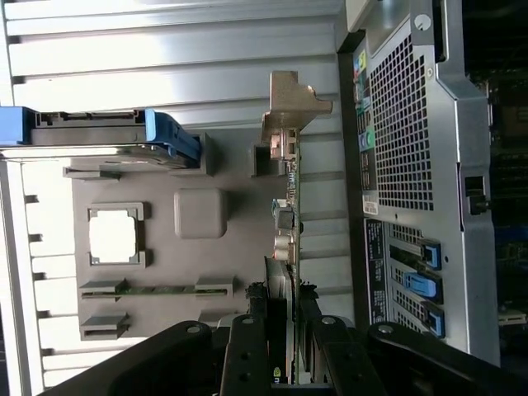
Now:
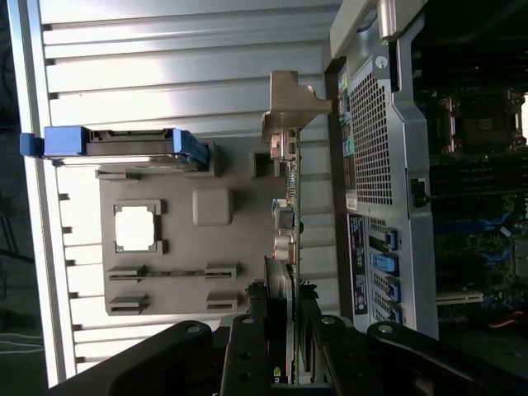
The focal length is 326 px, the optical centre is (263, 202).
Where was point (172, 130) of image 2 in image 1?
[144, 112]
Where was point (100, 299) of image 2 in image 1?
[73, 319]
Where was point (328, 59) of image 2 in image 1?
[342, 36]
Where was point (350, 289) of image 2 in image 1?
[366, 307]
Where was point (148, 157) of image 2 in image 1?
[116, 149]
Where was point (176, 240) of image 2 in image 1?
[163, 250]
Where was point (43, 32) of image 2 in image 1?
[4, 4]
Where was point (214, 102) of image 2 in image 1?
[207, 88]
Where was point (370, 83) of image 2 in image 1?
[401, 56]
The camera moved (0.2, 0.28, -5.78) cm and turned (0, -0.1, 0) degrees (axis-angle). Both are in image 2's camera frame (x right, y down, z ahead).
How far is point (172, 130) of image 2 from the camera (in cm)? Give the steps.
Same point in image 1: (144, 112)
Lens distortion: small
With the camera's turn undone = (144, 112) rotated by (0, 0.1, 0) degrees = (145, 112)
Disparity in x = 145 − 172 = -27 px
Pixels from centre = 145 − 263 = -118 px
Depth = (focal length × move right − pixels from centre × move ahead) / disparity = (326 × 0.2 − (-118) × (-5.78)) / (-27) = (65.2 − 682.04) / (-27) = -616.84 / (-27) = 22.8 cm
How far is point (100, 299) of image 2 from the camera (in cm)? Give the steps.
Same point in image 1: (73, 319)
Lens distortion: small
With the camera's turn undone = (73, 319) rotated by (0, 0.1, 0) degrees = (74, 319)
Disparity in x = 74 − 100 = -26 px
Pixels from centre = 74 − 263 = -189 px
Depth = (focal length × move right − pixels from centre × move ahead) / disparity = (326 × 0.2 − (-189) × (-5.78)) / (-26) = (65.2 − 1092.42) / (-26) = -1027.22 / (-26) = 39.5 cm
